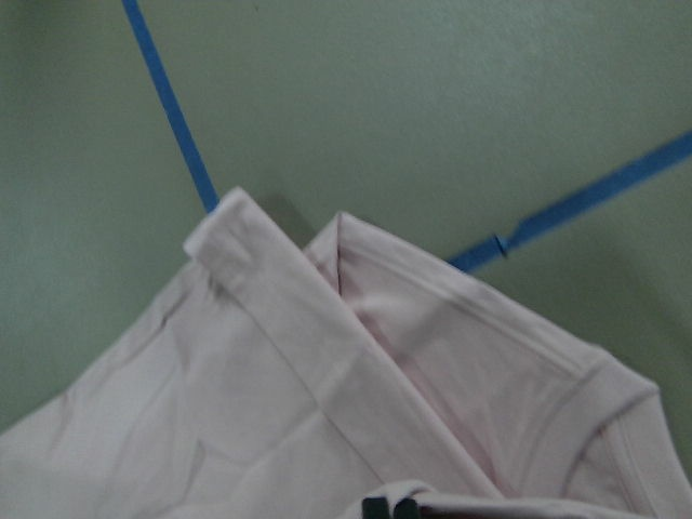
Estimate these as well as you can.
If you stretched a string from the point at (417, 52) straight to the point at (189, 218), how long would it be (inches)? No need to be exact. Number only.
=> 6
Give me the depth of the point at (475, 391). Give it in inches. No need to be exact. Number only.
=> 9
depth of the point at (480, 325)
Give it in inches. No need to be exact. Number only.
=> 9
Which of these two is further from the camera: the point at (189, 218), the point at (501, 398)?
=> point at (189, 218)
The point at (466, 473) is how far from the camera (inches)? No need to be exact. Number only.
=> 9
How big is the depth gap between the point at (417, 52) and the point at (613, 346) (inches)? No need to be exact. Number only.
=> 2
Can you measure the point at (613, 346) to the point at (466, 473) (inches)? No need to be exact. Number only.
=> 3
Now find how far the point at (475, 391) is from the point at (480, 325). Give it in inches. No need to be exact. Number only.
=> 1
